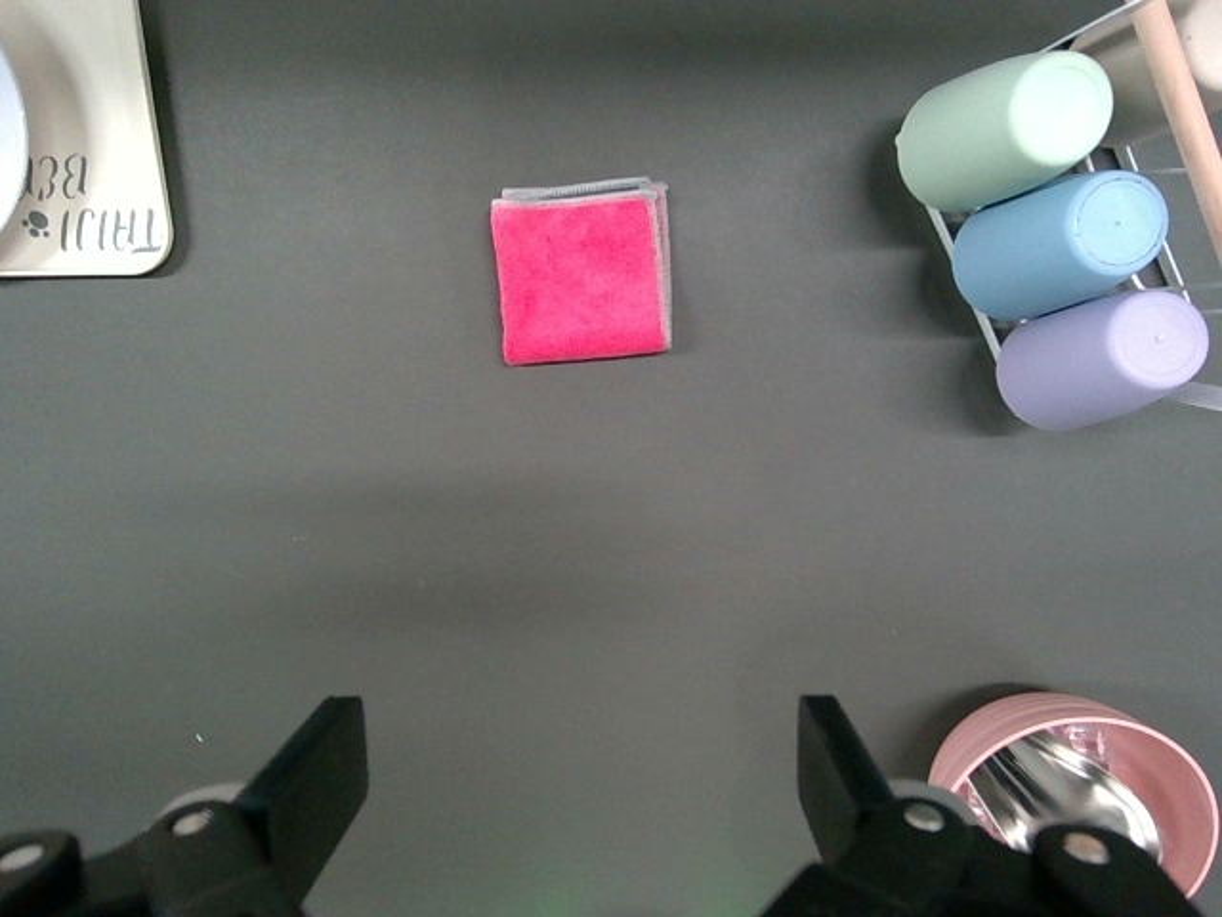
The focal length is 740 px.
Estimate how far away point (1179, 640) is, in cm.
57.3
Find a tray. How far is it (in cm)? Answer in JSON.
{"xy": [88, 134], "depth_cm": 53.2}
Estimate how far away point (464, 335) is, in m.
0.552
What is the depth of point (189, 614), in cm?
61.8
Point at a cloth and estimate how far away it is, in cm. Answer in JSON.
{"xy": [581, 276], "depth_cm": 51.8}
